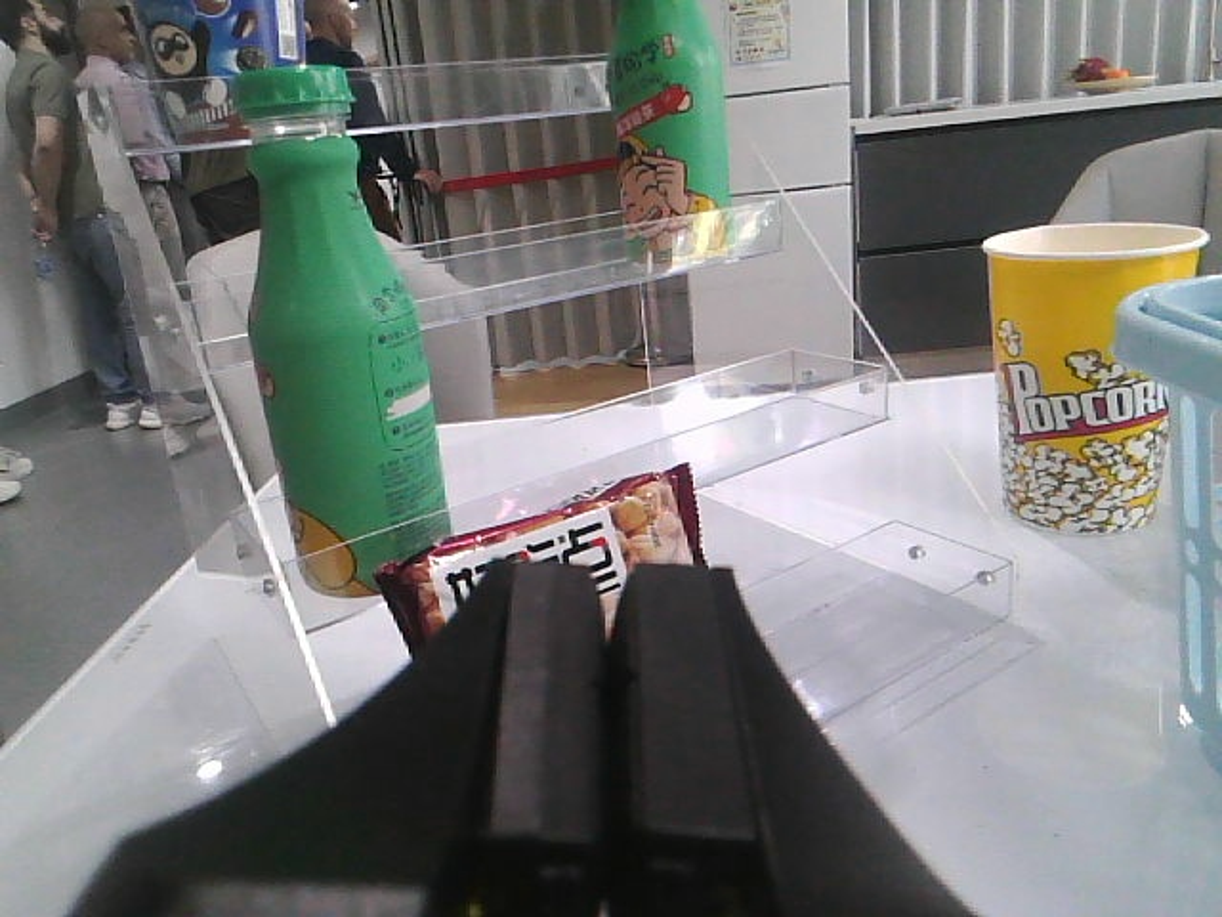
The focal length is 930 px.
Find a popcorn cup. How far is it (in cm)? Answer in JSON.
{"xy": [1079, 373], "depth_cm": 53.7}
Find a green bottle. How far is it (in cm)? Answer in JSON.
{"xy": [340, 365], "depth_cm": 35.3}
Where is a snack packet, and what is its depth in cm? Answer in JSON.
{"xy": [554, 543], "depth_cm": 36.9}
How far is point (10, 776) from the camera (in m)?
0.457
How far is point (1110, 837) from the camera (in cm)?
34.7
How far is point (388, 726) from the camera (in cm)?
7.8
